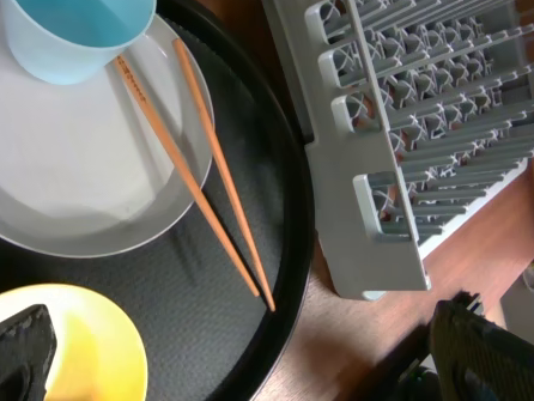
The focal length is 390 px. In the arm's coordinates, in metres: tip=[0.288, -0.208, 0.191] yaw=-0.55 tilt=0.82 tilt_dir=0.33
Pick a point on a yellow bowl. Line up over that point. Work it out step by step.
Yellow bowl: at (107, 347)
Going straight down, the gripper lands at: (73, 269)
Gap right in the image ≈ 0.018 m
Gap up in the image ≈ -0.048 m
Image right, in the arm's axes = (cos(yaw), sin(yaw)) = (cos(-0.55), sin(-0.55)) = (0.853, -0.523)
Image up, in the arm's axes = (-sin(yaw), cos(yaw)) = (0.523, 0.853)
Move = gap right × image right + gap up × image up = 0.018 × (0.853, -0.523) + (-0.048) × (0.523, 0.853) = (-0.010, -0.050) m
Target = tip + move = (0.288, -0.208) + (-0.010, -0.050) = (0.278, -0.258) m
Length of the move = √((-0.010)² + (-0.050)²) = 0.051 m
Lined up to begin with (within 0.02 m)? 0.051 ≥ 0.02, so no
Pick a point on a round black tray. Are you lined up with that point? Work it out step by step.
Round black tray: at (256, 113)
Going straight down, the gripper lands at: (73, 269)
Gap right in the image ≈ 0.151 m
Gap up in the image ≈ 0.138 m
Image right, in the arm's axes = (cos(yaw), sin(yaw)) = (cos(-0.55), sin(-0.55)) = (0.853, -0.523)
Image up, in the arm's axes = (-sin(yaw), cos(yaw)) = (0.523, 0.853)
Move = gap right × image right + gap up × image up = 0.151 × (0.853, -0.523) + 0.138 × (0.523, 0.853) = (0.201, 0.039) m
Target = tip + move = (0.288, -0.208) + (0.201, 0.039) = (0.489, -0.169) m
Length of the move = √(0.201² + 0.039²) = 0.205 m
Lined up (within 0.02 m)? 0.205 ≥ 0.02, so no
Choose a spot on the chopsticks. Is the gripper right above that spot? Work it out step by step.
Chopsticks: at (187, 171)
Going straight down, the gripper lands at: (73, 269)
Gap right in the image ≈ 0.070 m
Gap up in the image ≈ 0.070 m
Image right, in the arm's axes = (cos(yaw), sin(yaw)) = (cos(-0.55), sin(-0.55)) = (0.853, -0.523)
Image up, in the arm's axes = (-sin(yaw), cos(yaw)) = (0.523, 0.853)
Move = gap right × image right + gap up × image up = 0.070 × (0.853, -0.523) + 0.070 × (0.523, 0.853) = (0.096, 0.023) m
Target = tip + move = (0.288, -0.208) + (0.096, 0.023) = (0.384, -0.185) m
Length of the move = √(0.096² + 0.023²) = 0.099 m
Lined up (within 0.02 m)? 0.099 ≥ 0.02, so no
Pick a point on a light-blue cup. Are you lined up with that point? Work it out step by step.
Light-blue cup: at (77, 19)
Going straight down, the gripper lands at: (73, 269)
Gap right in the image ≈ -0.012 m
Gap up in the image ≈ 0.169 m
Image right, in the arm's axes = (cos(yaw), sin(yaw)) = (cos(-0.55), sin(-0.55)) = (0.853, -0.523)
Image up, in the arm's axes = (-sin(yaw), cos(yaw)) = (0.523, 0.853)
Move = gap right × image right + gap up × image up = -0.012 × (0.853, -0.523) + 0.169 × (0.523, 0.853) = (0.078, 0.150) m
Target = tip + move = (0.288, -0.208) + (0.078, 0.150) = (0.366, -0.058) m
Length of the move = √(0.078² + 0.150²) = 0.169 m
Lined up (within 0.02 m)? 0.169 ≥ 0.02, so no
